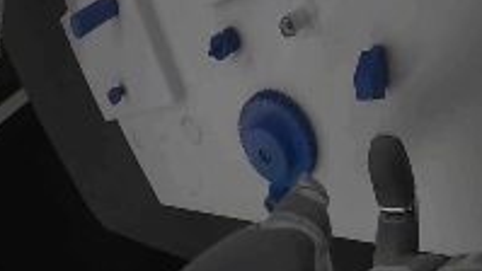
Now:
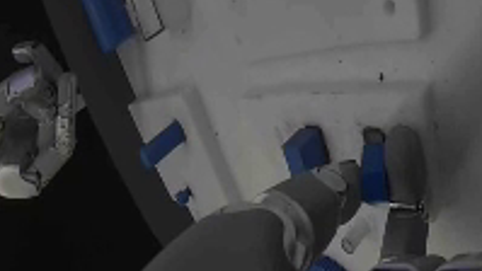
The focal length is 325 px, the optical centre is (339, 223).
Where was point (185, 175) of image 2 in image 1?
[117, 60]
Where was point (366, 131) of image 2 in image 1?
out of view
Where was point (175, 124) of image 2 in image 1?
out of view
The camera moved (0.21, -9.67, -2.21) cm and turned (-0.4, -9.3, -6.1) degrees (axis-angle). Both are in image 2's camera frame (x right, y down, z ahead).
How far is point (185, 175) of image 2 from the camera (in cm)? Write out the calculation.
Match in image 1: (117, 60)
Lens distortion: too large to triangulate
Depth: about 29.3 cm
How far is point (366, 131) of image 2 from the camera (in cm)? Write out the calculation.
Match in image 1: out of view, so can't triangulate
Depth: about 13.7 cm
